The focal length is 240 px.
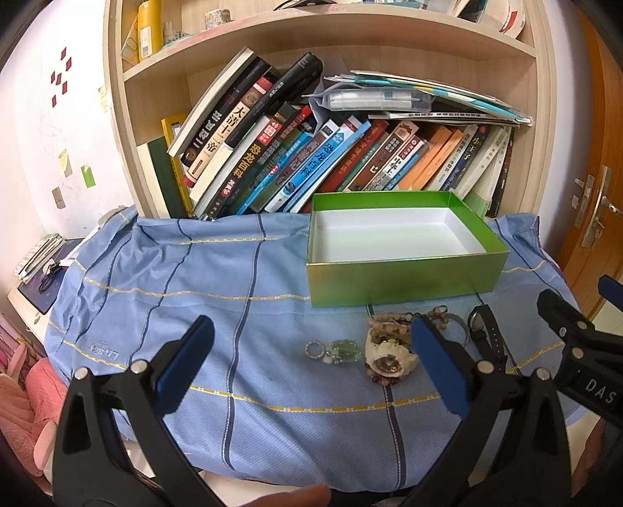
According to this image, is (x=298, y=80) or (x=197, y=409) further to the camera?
(x=298, y=80)

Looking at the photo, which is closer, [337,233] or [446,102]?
[446,102]

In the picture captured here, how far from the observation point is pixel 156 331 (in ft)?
0.904

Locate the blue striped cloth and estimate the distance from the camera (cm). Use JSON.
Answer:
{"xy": [241, 280], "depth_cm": 36.1}

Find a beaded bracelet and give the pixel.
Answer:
(393, 318)

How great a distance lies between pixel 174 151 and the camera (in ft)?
1.201

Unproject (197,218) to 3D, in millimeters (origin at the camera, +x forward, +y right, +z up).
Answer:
(445, -231, 61)

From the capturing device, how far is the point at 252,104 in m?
0.352

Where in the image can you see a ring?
(307, 351)

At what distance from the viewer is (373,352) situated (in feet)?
0.705

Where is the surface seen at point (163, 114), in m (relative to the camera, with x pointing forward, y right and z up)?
(0.397, -0.330, 0.299)

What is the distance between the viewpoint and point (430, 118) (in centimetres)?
30.5

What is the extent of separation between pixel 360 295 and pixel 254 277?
0.556 feet

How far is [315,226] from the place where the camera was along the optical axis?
1.420ft

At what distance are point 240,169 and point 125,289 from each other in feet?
1.052

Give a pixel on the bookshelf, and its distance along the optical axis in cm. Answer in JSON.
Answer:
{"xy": [129, 128], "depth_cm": 31.8}

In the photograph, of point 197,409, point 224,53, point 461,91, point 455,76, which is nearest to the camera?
point 197,409

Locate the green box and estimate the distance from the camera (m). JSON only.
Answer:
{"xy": [401, 282], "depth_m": 0.272}

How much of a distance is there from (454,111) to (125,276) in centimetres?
67.0

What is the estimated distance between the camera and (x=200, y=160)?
40.3 cm

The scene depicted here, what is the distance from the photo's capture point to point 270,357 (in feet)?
0.807

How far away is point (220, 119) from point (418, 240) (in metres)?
0.423
